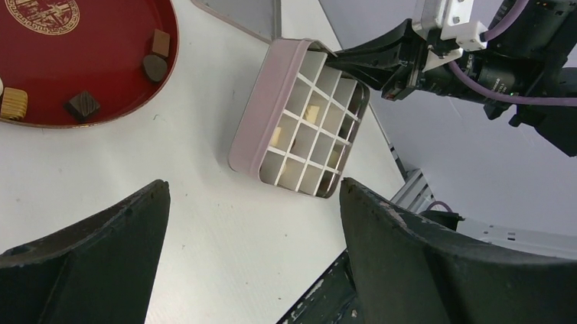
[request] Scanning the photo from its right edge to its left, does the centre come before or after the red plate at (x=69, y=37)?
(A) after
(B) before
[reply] (B) before
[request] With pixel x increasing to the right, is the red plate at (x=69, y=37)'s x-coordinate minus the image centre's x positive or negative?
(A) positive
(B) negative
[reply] (B) negative
